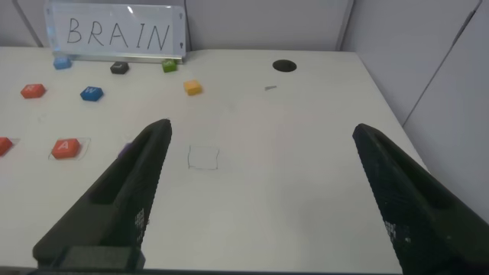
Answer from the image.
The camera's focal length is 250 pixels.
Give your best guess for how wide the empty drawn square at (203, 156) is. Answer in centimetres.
5
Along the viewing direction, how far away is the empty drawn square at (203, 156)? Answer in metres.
0.41
